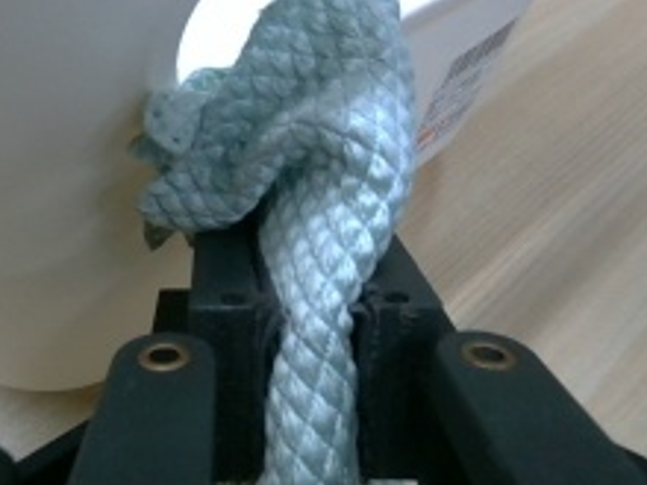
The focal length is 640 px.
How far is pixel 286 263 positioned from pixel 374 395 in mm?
20

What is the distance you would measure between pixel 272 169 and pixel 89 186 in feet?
0.086

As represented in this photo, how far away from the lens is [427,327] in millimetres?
79

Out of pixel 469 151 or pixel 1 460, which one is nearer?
pixel 1 460

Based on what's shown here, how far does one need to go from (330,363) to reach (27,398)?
4.00 inches

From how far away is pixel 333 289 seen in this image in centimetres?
8.2

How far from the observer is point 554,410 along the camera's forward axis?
6.5cm

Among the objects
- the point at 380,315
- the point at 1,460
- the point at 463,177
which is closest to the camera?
the point at 1,460

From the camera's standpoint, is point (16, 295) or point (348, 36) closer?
point (348, 36)

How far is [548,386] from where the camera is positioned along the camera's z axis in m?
0.069

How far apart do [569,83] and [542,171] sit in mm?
47

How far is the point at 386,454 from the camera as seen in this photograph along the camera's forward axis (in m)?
0.081

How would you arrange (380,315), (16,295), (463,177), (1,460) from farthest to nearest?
(463,177)
(16,295)
(380,315)
(1,460)

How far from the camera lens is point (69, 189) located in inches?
3.75

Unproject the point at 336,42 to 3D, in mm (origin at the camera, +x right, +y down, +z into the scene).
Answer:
(2, -26, 82)

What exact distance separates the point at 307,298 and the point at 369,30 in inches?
1.38

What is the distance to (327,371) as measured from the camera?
0.079 metres

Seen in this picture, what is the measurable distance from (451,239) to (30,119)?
13.6 cm

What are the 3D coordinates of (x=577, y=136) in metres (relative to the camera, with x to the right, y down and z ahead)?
(0.085, -0.036, 0.227)

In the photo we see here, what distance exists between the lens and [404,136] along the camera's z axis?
8.5cm

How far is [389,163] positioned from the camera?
84 mm

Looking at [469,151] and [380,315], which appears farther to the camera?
[469,151]

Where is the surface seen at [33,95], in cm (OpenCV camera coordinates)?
(-4.0, -2.0, 8.2)
